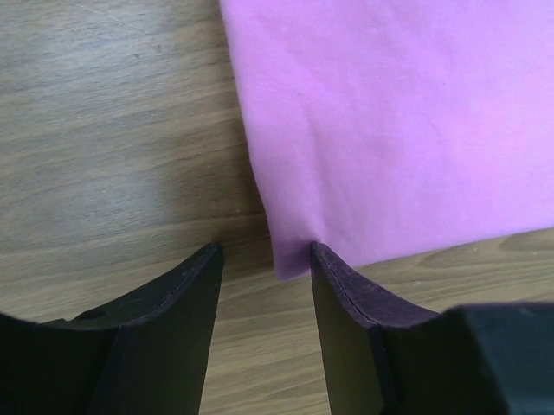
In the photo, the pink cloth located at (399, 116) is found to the right of the gripper.
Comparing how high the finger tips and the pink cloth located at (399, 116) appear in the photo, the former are lower.
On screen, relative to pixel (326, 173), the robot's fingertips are lower.
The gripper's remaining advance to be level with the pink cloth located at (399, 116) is 1 inch.
